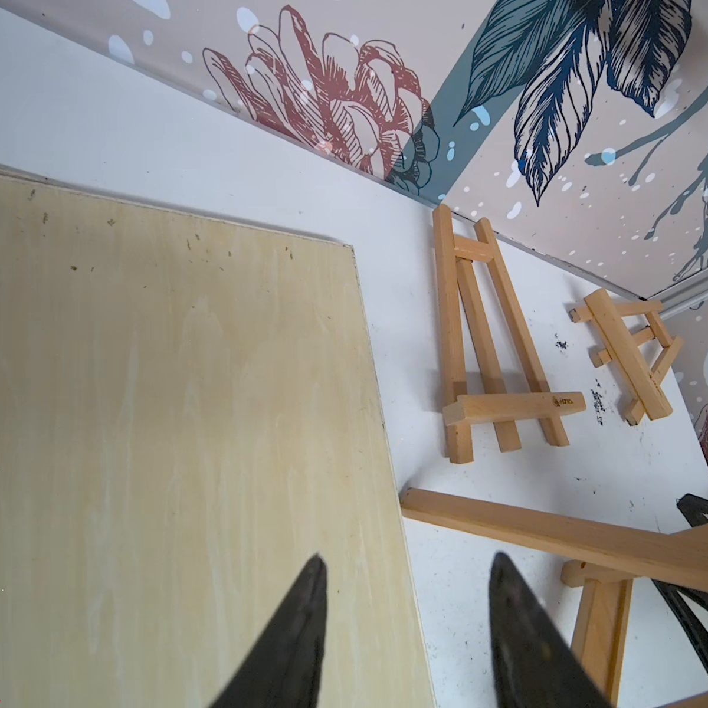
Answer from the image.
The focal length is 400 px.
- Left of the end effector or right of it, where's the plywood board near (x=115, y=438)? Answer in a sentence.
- The lateral correction needed for the plywood board near (x=115, y=438) is to the left.
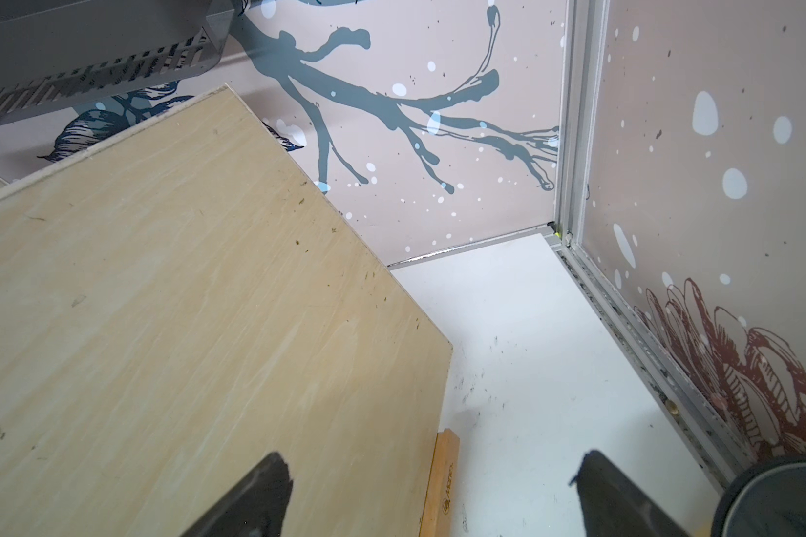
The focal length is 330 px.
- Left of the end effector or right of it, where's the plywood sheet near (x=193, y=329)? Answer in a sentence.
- The lateral correction needed for the plywood sheet near (x=193, y=329) is to the left.
